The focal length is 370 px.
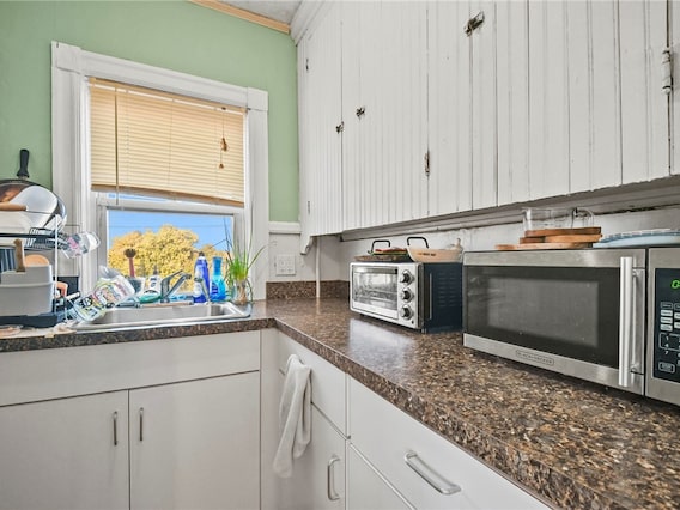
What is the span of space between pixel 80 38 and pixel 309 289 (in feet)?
5.68

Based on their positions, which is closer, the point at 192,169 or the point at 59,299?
the point at 59,299

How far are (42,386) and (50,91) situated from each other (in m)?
1.35

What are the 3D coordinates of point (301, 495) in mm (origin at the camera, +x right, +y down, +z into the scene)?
(-130, 809, 1234)

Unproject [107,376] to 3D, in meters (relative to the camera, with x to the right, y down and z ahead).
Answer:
(-0.80, 0.42, 1.27)

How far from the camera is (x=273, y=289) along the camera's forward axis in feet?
7.27

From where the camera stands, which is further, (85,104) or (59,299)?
(85,104)

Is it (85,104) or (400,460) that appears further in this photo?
(85,104)

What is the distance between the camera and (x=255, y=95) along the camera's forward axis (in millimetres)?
2193

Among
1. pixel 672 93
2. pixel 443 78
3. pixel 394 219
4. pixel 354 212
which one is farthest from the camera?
pixel 354 212

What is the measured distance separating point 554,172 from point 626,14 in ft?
1.02

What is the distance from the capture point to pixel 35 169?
1.69m

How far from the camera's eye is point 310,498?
1.16 m

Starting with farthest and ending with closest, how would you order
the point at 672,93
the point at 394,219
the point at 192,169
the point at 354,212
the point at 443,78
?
the point at 192,169 → the point at 354,212 → the point at 394,219 → the point at 443,78 → the point at 672,93

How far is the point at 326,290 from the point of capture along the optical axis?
91.6 inches

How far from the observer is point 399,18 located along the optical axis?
1.33m

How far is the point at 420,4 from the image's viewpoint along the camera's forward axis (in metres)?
1.22

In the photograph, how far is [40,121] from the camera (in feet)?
5.57

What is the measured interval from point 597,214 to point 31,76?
2.33 m

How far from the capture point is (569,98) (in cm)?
80

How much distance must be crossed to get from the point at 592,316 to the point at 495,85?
65cm

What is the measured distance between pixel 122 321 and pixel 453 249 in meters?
1.54

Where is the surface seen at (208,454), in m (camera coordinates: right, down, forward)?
(-0.50, 0.76, 1.40)
